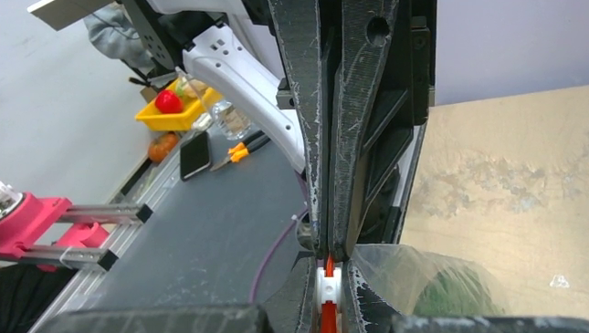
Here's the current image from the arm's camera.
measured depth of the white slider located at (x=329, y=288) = 0.125 m
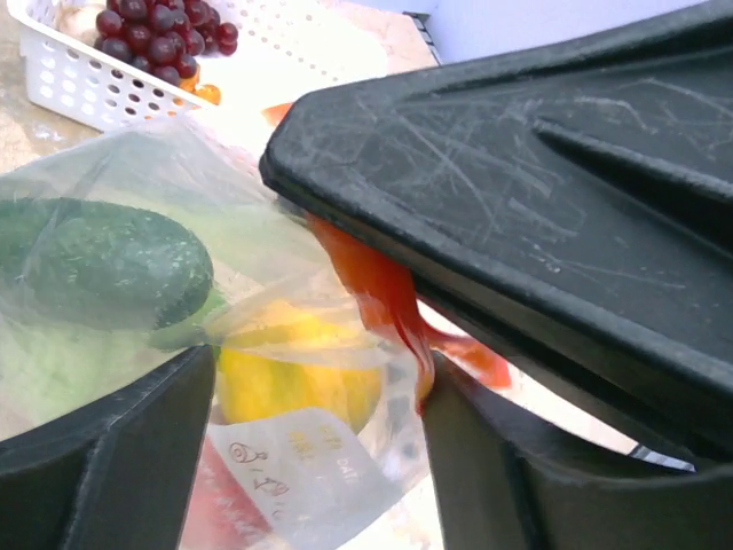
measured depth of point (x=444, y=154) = 0.064 m
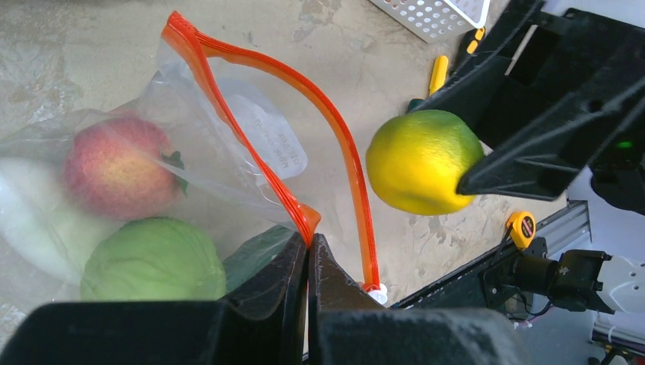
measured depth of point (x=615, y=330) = 0.726 m
